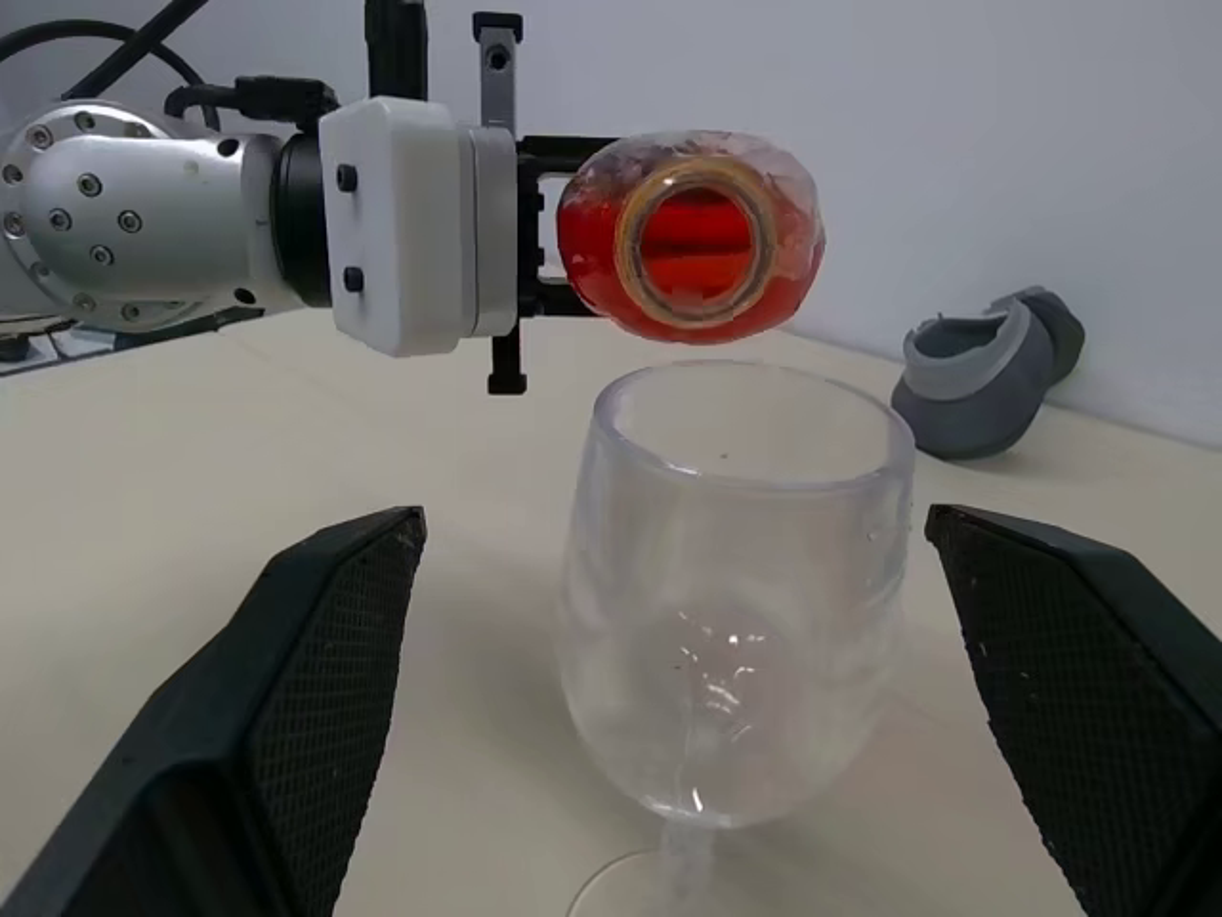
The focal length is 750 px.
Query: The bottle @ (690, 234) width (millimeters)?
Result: Just about 58 mm.
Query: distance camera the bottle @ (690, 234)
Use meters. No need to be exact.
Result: Its depth is about 0.15 m.
